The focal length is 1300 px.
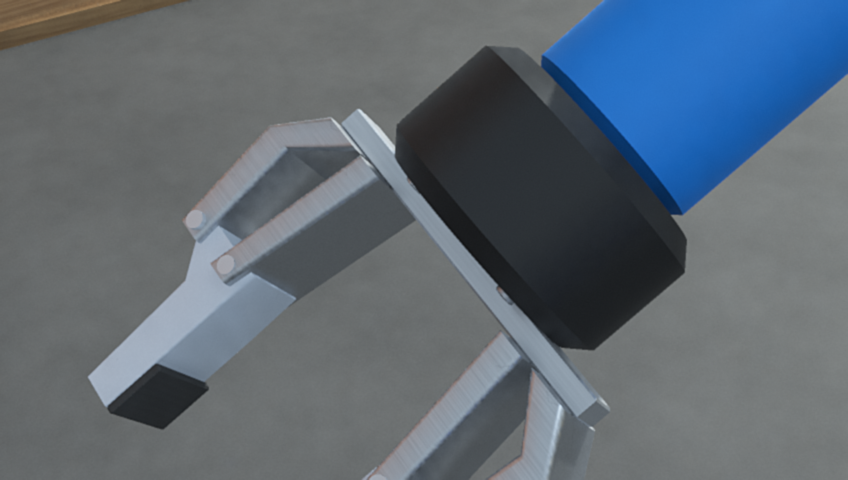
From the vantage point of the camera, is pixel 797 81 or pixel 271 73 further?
pixel 271 73

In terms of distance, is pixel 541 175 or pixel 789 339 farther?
pixel 789 339

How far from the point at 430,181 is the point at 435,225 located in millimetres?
27

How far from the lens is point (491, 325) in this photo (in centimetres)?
49.0

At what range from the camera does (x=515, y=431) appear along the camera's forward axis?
0.442 metres

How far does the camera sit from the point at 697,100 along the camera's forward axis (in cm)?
26.1

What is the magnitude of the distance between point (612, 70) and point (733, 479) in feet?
0.663

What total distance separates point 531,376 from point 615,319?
24 mm

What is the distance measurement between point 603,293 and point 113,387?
0.116 metres

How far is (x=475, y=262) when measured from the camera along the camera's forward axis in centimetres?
28.1

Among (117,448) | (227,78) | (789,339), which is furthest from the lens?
(227,78)

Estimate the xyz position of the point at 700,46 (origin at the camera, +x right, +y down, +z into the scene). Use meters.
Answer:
(0.055, -0.039, 0.260)

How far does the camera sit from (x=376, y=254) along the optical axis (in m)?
0.531

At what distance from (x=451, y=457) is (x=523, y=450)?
0.80 inches

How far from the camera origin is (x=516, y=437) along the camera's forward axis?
1.442ft

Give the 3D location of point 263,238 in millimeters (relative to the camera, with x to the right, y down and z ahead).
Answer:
(-36, 0, 293)

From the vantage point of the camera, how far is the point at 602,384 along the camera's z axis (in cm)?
46.0

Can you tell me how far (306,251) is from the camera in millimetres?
299

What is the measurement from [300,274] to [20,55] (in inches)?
17.53

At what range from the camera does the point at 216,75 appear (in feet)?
2.194

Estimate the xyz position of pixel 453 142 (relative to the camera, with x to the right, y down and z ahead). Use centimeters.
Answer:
(0.6, -2.0, 26.1)

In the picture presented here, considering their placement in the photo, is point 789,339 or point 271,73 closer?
point 789,339

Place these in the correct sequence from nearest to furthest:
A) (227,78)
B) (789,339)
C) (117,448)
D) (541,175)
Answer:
(541,175) < (117,448) < (789,339) < (227,78)
